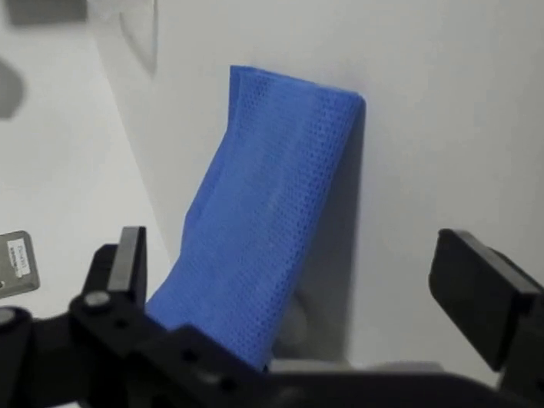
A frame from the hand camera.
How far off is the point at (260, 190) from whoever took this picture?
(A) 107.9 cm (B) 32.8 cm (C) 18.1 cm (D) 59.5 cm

B

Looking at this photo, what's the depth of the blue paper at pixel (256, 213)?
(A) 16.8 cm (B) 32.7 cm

B

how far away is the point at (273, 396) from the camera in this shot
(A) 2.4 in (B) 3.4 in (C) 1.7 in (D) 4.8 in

B

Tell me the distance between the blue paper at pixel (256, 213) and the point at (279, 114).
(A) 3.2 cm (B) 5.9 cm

B

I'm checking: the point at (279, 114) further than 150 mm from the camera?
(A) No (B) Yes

B

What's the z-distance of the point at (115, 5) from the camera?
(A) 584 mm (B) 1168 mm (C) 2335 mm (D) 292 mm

A

